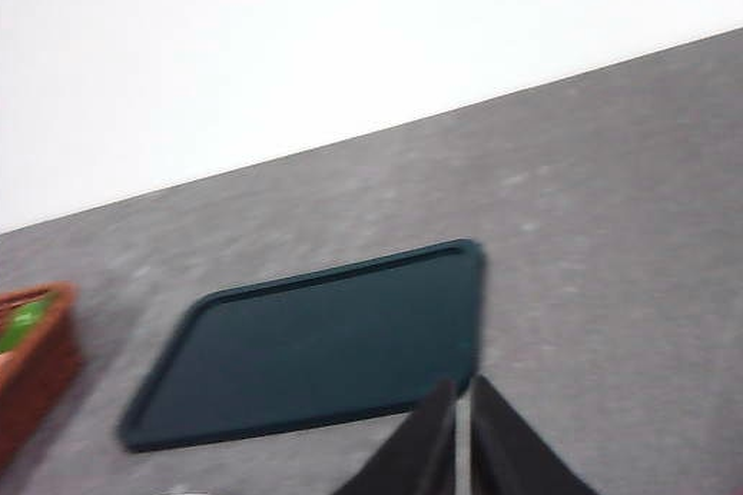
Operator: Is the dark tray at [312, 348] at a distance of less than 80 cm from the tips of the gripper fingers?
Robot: Yes
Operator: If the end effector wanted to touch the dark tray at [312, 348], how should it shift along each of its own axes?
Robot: 10.7 cm left, then 16.9 cm down, then 30.7 cm forward
